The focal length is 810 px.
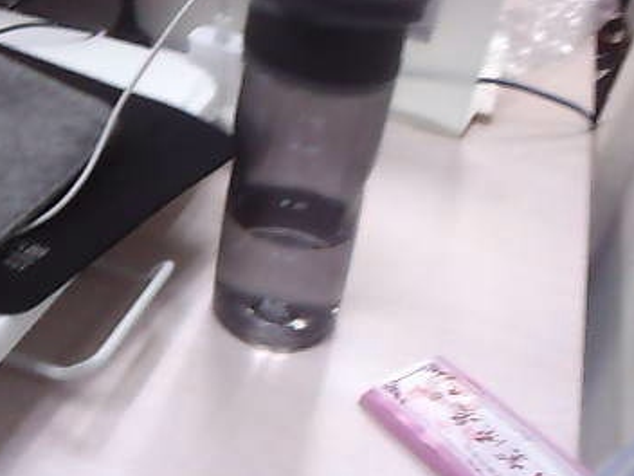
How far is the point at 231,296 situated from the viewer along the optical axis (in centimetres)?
42.6

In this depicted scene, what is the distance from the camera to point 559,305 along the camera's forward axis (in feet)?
1.677

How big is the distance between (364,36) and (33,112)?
181mm

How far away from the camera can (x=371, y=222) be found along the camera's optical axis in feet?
1.824

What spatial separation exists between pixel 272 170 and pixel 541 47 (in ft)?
1.944

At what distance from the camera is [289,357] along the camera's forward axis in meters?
0.426

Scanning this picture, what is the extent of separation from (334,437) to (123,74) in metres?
0.284

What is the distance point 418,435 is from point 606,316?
0.885ft

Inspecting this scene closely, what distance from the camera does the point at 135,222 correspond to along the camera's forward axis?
398mm

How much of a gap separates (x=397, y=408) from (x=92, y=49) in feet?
1.069

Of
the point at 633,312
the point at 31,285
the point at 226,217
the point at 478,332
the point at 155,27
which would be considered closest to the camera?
the point at 31,285

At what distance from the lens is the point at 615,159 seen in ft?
2.333

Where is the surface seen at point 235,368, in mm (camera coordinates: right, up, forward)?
(-42, -67, 412)

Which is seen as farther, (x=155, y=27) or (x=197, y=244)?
(x=155, y=27)

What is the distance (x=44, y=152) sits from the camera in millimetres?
399

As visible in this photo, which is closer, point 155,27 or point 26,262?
point 26,262

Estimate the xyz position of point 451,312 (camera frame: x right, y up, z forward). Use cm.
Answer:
(8.0, -4.4, 48.6)

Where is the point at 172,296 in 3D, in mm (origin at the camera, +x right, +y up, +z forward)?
(-81, -32, 450)

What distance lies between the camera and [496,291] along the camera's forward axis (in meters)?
0.513

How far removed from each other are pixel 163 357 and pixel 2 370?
7.7cm

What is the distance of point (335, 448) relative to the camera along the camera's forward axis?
0.379 meters

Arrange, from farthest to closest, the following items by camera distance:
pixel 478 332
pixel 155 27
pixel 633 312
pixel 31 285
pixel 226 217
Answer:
pixel 155 27 → pixel 633 312 → pixel 478 332 → pixel 226 217 → pixel 31 285

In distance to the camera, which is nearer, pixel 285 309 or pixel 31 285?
pixel 31 285
